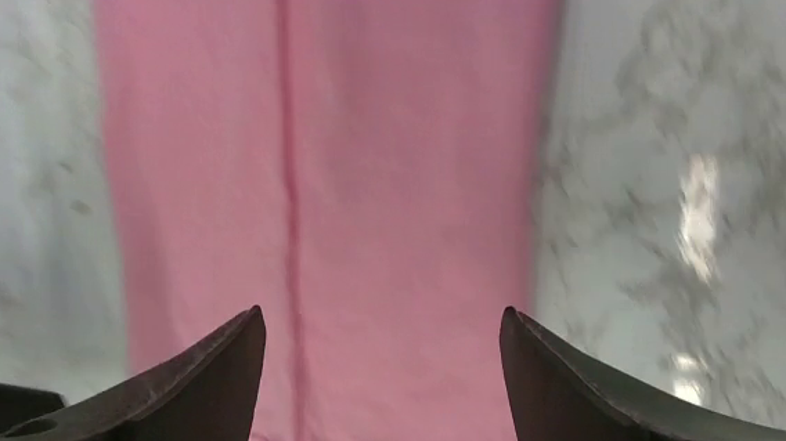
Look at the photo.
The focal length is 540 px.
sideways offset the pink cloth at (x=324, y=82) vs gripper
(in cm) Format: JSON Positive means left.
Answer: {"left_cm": 2.6}
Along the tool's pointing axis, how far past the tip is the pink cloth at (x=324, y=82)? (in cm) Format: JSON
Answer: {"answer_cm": 13.6}
